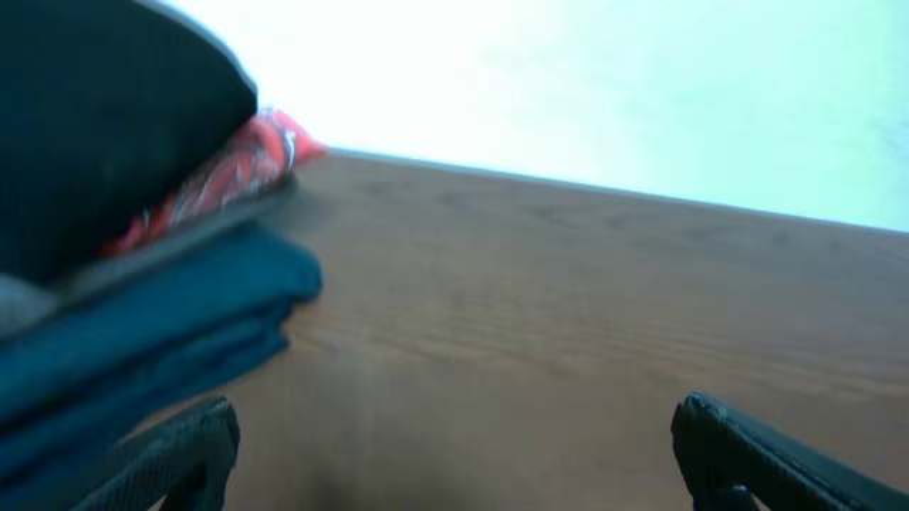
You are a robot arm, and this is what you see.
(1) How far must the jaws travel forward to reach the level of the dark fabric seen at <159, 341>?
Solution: 12.6 cm
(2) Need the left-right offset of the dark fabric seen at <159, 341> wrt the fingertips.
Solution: left by 15.7 cm
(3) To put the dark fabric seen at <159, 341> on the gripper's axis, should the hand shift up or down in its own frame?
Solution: down
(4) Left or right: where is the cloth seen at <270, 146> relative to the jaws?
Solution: left
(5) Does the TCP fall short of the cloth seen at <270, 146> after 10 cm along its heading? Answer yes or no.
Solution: yes
